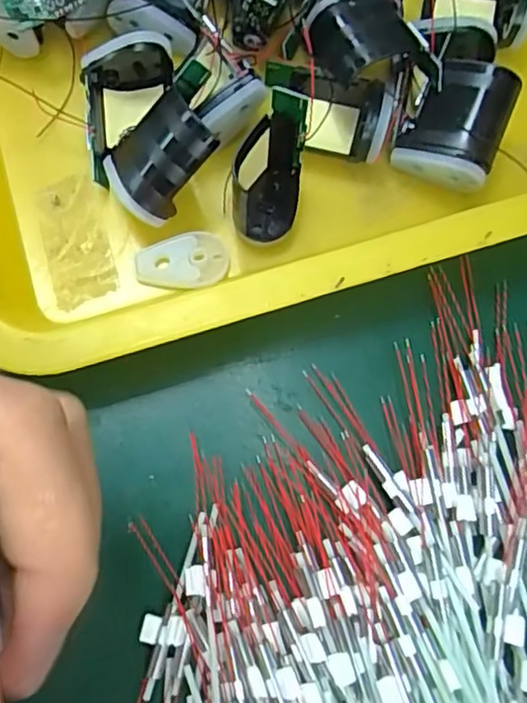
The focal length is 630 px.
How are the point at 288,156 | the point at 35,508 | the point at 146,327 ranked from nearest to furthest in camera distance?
the point at 35,508, the point at 146,327, the point at 288,156

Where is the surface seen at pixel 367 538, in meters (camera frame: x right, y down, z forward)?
(0.034, 0.061, 0.209)

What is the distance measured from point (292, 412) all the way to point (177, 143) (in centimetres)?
10.4

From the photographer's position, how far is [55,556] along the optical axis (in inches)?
4.19

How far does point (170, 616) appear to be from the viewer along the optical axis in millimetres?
207

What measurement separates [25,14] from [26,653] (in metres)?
0.228

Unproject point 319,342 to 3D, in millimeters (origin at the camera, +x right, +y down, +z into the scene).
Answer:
(21, -3, 241)

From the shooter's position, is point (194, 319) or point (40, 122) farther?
point (40, 122)

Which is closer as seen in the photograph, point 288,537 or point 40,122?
point 288,537

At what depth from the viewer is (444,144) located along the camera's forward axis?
23.4 cm

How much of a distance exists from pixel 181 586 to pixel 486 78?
209mm

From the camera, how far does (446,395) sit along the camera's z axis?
0.232 m

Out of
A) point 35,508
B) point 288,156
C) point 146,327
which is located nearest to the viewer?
point 35,508

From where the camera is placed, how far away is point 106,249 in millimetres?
243

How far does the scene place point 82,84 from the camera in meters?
0.250

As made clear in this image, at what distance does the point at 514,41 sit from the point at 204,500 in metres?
0.218

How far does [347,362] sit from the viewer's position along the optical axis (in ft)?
0.777

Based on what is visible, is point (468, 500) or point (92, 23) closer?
point (468, 500)

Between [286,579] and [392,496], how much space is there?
0.147ft

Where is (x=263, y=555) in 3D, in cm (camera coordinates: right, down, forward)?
(0.0, 6.9, 21.6)

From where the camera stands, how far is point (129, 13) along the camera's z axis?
9.65 inches

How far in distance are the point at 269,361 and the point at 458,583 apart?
0.321 ft

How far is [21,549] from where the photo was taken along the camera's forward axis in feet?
0.346
